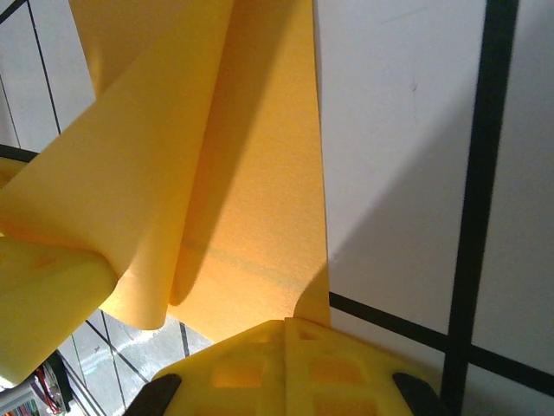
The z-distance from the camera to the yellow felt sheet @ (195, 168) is 10 cm.
